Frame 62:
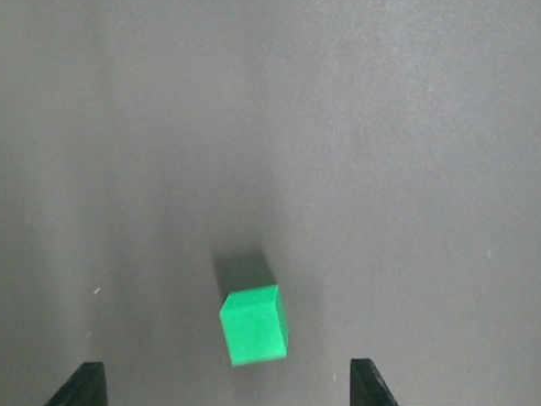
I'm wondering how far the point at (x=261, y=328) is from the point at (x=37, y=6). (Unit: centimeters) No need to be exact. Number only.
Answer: 25
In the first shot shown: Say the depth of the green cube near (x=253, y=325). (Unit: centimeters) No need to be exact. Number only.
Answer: 25
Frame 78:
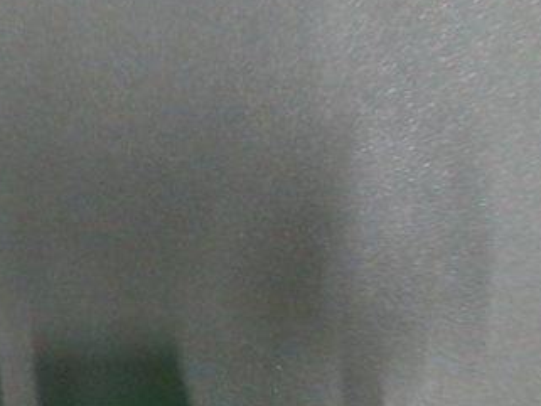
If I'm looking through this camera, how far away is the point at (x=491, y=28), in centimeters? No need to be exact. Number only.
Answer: 14
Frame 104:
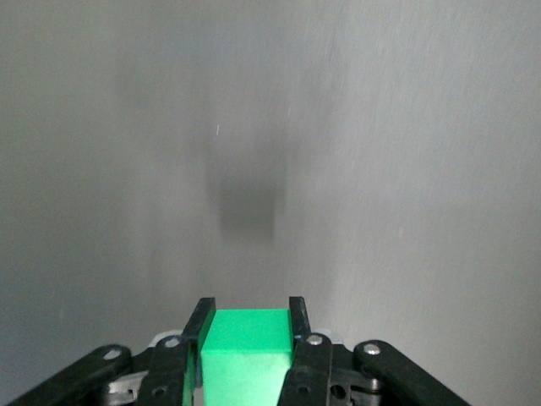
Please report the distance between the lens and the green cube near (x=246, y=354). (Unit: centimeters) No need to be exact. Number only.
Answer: 12
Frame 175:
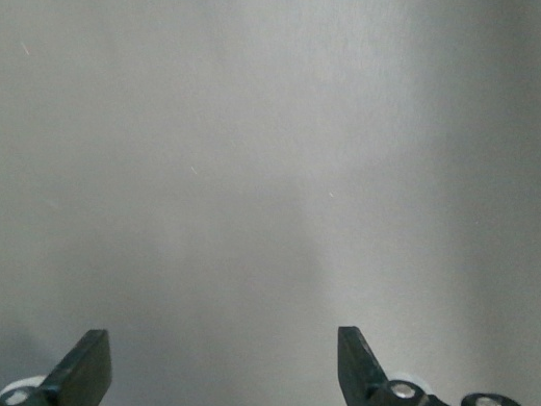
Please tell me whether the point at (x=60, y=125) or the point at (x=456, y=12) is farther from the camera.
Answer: point at (x=60, y=125)
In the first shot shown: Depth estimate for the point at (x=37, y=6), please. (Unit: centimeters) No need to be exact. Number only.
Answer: 28
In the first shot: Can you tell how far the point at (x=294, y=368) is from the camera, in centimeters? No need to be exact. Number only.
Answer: 29
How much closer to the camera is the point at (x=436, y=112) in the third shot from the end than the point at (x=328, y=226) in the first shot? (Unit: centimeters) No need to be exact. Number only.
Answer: 14
